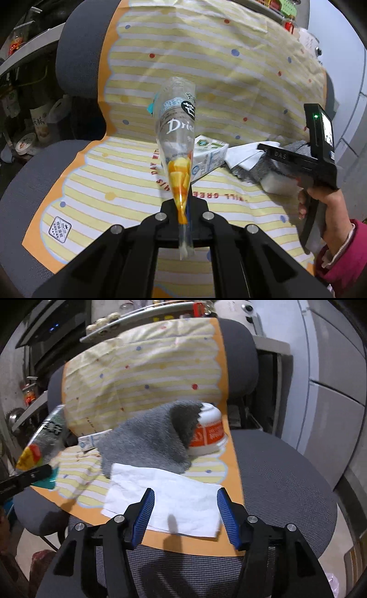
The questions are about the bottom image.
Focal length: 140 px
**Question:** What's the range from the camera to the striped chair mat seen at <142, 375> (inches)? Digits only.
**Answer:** 12.2

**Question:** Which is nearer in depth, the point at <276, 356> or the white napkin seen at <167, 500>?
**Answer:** white napkin seen at <167, 500>

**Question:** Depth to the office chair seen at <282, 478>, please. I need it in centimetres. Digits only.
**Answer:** 17.7

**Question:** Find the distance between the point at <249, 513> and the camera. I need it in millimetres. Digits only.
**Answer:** 145

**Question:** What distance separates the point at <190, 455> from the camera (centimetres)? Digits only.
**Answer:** 26.9

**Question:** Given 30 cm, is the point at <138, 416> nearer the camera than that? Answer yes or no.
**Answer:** Yes.

